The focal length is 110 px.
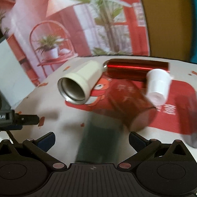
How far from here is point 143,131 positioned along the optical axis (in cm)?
20.0

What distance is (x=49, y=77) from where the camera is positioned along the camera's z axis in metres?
0.51

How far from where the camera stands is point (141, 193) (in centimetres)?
3.3

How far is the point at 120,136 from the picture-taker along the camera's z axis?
0.21 meters

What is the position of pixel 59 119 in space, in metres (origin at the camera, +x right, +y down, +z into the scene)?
(-0.106, 0.056, 0.285)

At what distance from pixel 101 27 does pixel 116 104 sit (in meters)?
0.53

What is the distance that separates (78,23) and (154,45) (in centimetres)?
46.5

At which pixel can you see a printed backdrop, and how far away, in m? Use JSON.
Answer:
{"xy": [82, 30], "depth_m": 0.616}

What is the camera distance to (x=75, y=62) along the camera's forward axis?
1.804ft

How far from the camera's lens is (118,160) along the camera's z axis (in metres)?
0.17

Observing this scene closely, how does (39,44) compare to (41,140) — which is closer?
(41,140)

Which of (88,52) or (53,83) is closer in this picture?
(53,83)

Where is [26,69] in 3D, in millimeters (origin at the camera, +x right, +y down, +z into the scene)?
(-747, -320, 978)

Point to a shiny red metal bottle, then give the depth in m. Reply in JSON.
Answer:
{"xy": [136, 69], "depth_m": 0.285}

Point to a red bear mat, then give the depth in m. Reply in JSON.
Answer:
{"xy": [181, 94], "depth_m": 0.236}

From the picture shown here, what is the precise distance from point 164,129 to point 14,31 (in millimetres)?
1188

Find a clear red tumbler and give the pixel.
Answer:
(132, 103)

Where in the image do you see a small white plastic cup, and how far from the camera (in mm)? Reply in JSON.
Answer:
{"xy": [158, 85], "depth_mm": 215}

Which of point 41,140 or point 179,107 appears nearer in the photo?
point 41,140

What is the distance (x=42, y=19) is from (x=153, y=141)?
2.914 feet

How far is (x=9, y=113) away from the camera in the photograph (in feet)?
0.37

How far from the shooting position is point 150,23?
451 millimetres
